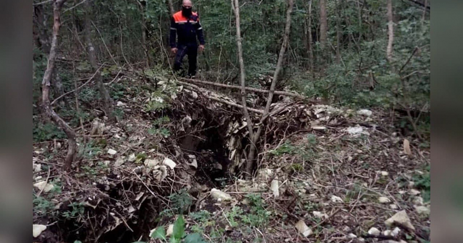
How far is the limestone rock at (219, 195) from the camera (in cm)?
261.5
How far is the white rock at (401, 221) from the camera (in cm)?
197.2
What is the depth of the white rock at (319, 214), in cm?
222.7
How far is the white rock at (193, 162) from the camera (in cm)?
317.6
